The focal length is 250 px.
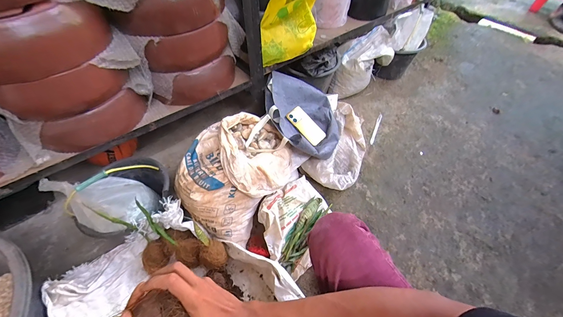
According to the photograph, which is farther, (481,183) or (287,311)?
(481,183)

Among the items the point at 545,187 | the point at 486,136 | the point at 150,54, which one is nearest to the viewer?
the point at 150,54

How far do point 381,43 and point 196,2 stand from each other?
0.837 meters

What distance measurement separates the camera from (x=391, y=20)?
1.271 m

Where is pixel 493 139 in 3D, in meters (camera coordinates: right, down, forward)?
(0.921, -0.081, 1.079)

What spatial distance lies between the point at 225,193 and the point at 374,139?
2.432 feet

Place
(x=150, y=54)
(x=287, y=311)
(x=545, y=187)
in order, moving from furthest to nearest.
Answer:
(x=545, y=187) > (x=150, y=54) > (x=287, y=311)

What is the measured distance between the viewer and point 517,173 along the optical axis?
0.974 meters

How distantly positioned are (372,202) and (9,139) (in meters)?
1.159

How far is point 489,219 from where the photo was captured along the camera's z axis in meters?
0.880

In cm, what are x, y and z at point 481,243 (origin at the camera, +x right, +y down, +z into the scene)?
(67.5, 28.7, 83.8)

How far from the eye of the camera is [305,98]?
3.297 feet

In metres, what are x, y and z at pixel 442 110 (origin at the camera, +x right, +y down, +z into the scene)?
(0.791, -0.236, 1.219)

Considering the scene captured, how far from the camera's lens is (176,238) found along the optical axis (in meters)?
0.786

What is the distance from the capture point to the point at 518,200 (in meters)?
0.903

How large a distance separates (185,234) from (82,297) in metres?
0.316

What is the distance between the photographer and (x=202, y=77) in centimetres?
85.2

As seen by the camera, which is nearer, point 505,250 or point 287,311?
point 287,311

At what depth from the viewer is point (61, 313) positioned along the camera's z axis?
2.115 ft

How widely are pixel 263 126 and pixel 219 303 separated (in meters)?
0.650

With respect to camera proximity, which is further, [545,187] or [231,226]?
[545,187]

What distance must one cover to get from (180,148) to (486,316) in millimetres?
1110

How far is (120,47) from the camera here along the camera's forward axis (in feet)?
2.194
